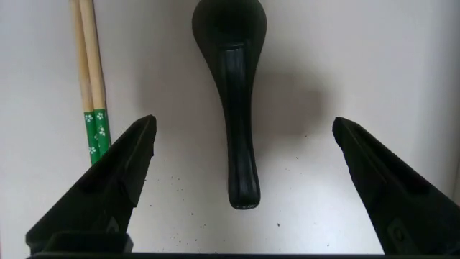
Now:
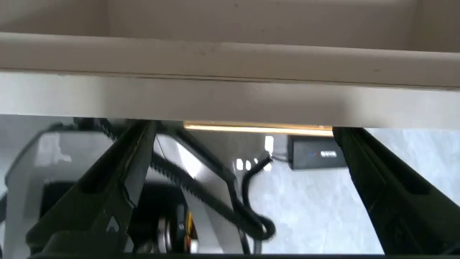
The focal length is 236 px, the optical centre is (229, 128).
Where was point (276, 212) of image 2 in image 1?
out of view
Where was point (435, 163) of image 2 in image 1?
out of view
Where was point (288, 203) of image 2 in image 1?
out of view
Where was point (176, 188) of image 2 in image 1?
out of view
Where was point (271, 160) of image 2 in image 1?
out of view
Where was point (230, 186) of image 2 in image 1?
out of view
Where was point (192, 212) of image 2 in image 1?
out of view
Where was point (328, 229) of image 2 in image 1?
out of view
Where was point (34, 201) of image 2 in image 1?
out of view
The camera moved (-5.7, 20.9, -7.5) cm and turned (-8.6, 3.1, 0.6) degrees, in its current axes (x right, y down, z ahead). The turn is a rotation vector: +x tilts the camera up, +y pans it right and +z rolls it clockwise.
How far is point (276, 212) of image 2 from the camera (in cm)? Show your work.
In image 1: out of view, so can't triangulate
Estimated depth ~ 78.0 cm
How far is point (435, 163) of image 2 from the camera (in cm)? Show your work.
In image 1: out of view, so can't triangulate
Estimated depth ~ 80.2 cm
